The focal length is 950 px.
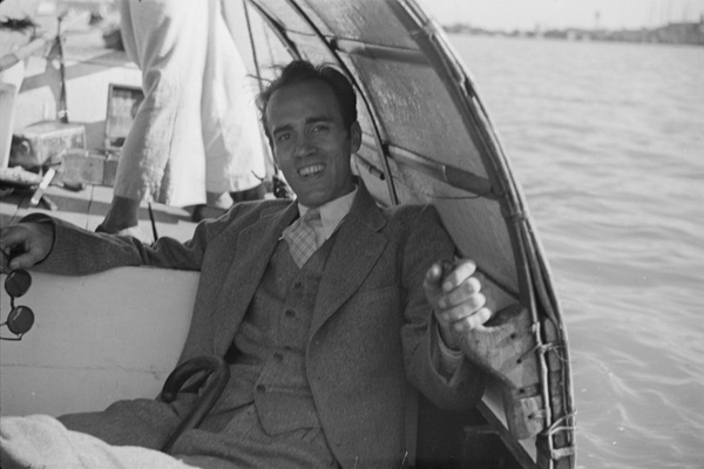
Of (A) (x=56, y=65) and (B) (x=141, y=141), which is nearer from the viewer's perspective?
(B) (x=141, y=141)

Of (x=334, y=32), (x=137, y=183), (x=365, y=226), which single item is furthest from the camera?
(x=137, y=183)

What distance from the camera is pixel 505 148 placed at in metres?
2.06

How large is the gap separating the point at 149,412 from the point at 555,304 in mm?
1188

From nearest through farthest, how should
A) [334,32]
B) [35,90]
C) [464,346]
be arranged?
[464,346], [334,32], [35,90]

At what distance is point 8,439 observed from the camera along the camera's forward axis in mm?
2076

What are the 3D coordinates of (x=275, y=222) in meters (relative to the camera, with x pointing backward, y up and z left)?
(-2.84, 0.04, 0.23)

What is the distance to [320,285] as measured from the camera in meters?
2.56

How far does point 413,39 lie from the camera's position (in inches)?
81.7

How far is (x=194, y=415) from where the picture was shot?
2561 mm

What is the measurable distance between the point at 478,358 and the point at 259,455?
0.65m

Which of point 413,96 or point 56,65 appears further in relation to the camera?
point 56,65

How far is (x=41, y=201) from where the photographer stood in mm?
6387

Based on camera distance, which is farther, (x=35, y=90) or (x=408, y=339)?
(x=35, y=90)

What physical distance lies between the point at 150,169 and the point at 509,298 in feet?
9.11

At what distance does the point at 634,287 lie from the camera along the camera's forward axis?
11.3m

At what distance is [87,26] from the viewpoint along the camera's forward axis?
839 centimetres

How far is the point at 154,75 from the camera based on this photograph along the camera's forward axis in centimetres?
488

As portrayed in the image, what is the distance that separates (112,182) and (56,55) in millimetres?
1522

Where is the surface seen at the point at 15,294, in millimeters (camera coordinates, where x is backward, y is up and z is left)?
(-2797, -178, 992)

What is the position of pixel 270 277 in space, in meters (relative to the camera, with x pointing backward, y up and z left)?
(-2.75, -0.12, 0.24)

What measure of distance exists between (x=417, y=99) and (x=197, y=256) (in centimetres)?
86

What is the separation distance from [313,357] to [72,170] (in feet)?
15.8
